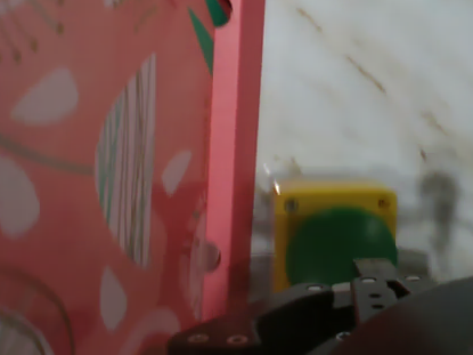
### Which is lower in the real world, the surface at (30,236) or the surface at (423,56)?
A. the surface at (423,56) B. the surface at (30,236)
A. the surface at (423,56)

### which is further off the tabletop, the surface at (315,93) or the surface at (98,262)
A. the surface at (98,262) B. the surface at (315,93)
A. the surface at (98,262)

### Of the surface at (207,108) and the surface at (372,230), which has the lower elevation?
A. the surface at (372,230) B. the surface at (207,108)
B. the surface at (207,108)

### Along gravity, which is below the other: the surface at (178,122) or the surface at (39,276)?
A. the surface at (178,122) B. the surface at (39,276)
A. the surface at (178,122)

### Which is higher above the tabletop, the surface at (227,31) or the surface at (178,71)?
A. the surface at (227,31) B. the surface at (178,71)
B. the surface at (178,71)

